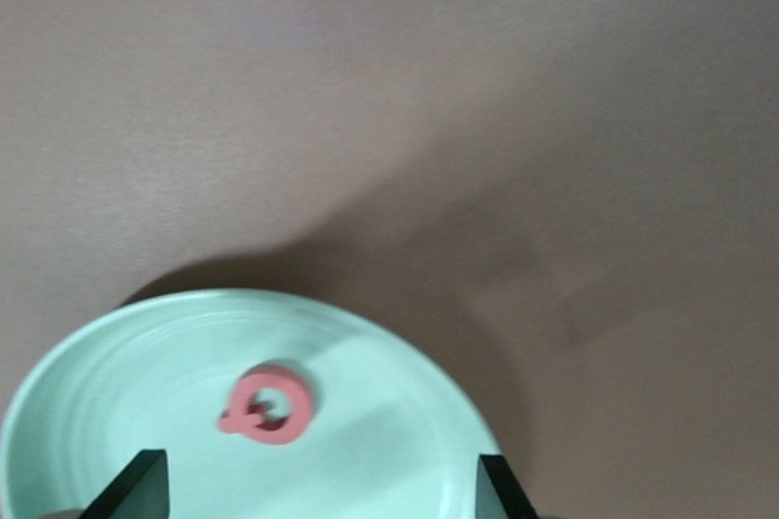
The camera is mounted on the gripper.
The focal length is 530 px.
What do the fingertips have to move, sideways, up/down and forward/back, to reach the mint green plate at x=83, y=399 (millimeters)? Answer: 99 mm left, 12 mm up, 45 mm forward
